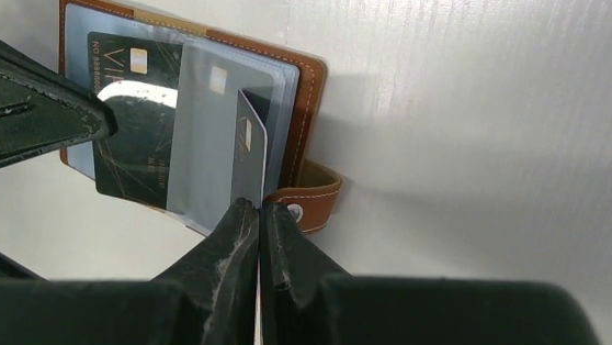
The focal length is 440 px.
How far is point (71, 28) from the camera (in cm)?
22.5
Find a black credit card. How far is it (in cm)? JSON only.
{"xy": [134, 73], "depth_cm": 20.9}
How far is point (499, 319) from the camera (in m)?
0.033
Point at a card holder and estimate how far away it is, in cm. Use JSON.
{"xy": [309, 177], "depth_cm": 18.4}
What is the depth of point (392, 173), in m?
0.167
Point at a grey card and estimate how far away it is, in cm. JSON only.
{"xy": [251, 135], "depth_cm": 16.9}
